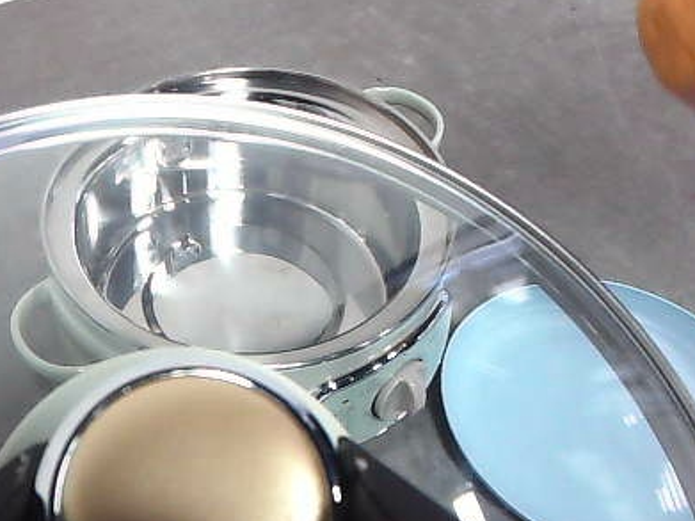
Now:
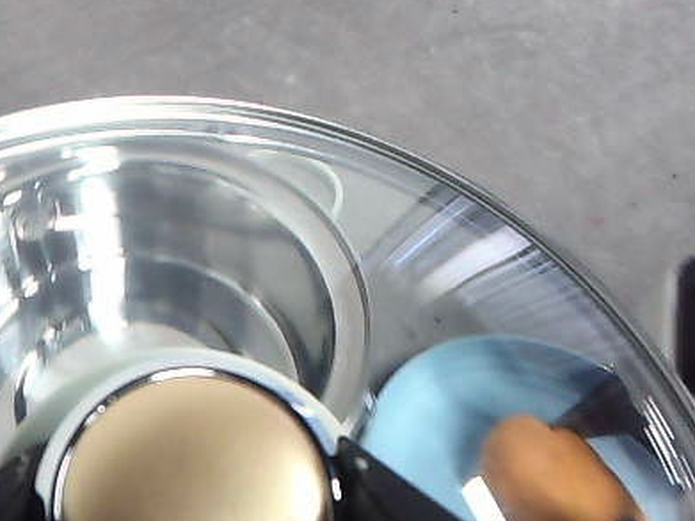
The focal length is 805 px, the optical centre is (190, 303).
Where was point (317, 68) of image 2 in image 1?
[434, 52]
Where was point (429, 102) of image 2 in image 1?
[539, 85]
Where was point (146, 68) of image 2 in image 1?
[277, 46]
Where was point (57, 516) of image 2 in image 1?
moved
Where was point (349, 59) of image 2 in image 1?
[466, 46]
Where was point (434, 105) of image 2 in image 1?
[544, 88]
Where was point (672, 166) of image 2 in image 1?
out of view
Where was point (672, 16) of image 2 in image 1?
out of view
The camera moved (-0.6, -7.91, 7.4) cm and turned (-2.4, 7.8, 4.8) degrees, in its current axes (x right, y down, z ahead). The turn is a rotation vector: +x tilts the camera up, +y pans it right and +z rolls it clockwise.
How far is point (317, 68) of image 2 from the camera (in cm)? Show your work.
In image 1: (434, 52)
Lens distortion: small
Corrected for the turn = (434, 52) rotated by (2.4, -7.8, -4.8) degrees = (298, 8)
Disparity in y = 8 - 68 = -60 px
Pixels from centre = 8 - 303 = -295 px
Depth = (focal length * move down - pixels from centre * move ahead) / disparity = (805 * (-7.91) - (-295) * 7.4) / (-60) = (-6367.55 - (-2183)) / (-60) = -4184.55 / (-60) = 69.7 cm
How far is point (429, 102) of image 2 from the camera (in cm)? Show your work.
In image 1: (539, 85)
Lens distortion: small
Corrected for the turn = (539, 85) rotated by (2.4, -7.8, -4.8) degrees = (399, 36)
Disparity in y = 36 - 102 = -66 px
Pixels from centre = 36 - 303 = -267 px
Depth = (focal length * move down - pixels from centre * move ahead) / disparity = (805 * (-7.91) - (-267) * 7.4) / (-66) = (-6367.55 - (-1975.8)) / (-66) = -4391.75 / (-66) = 66.5 cm
